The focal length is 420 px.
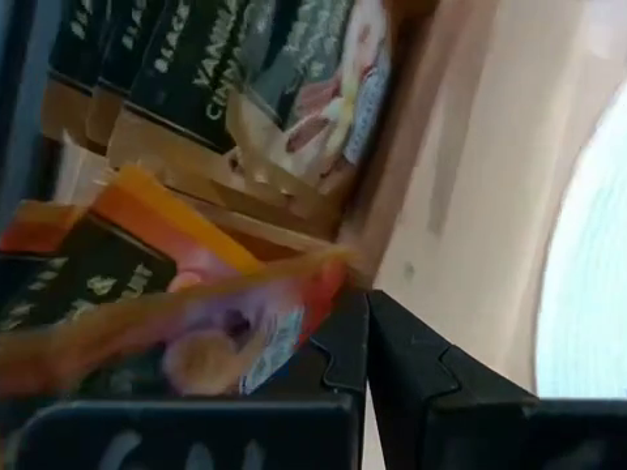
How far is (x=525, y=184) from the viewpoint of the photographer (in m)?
0.183

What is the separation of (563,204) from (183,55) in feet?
0.559

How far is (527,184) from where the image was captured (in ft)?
0.600

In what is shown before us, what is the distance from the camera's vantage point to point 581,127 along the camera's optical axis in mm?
185

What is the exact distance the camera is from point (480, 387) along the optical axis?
2.33 inches

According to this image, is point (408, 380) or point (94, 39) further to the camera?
point (94, 39)

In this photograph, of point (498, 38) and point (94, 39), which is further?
point (498, 38)

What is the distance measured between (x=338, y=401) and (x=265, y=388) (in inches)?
1.10

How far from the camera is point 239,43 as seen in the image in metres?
0.097

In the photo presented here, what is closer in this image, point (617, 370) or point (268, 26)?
point (268, 26)

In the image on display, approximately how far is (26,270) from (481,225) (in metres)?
0.161

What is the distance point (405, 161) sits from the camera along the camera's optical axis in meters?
0.175

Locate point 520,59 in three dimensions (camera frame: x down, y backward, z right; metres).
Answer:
(-0.077, -0.180, 0.091)

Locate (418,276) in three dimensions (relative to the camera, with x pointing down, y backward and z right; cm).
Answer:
(1.8, -17.8, 4.5)

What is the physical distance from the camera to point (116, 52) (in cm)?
9.4

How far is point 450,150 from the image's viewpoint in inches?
7.00

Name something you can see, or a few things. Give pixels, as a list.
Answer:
- orange packet (174, 313)

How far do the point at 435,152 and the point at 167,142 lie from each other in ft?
0.381
